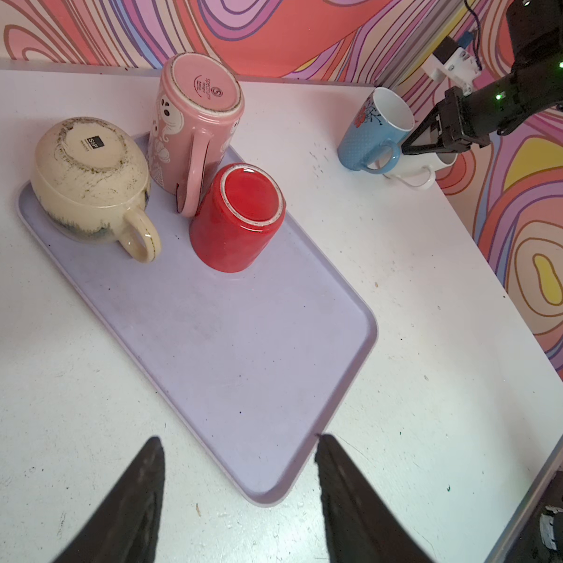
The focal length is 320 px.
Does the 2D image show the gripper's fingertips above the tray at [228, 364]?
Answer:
No
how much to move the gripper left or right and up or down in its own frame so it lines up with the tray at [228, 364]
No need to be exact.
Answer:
1 cm to the left and 14 cm down
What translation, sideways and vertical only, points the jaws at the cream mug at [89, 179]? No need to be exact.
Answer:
12 cm to the left and 4 cm up
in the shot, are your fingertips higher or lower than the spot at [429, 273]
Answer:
Lower
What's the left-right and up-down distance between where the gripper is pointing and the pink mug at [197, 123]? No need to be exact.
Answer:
4 cm to the left and 8 cm up
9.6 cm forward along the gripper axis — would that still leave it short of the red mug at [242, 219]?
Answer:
Yes
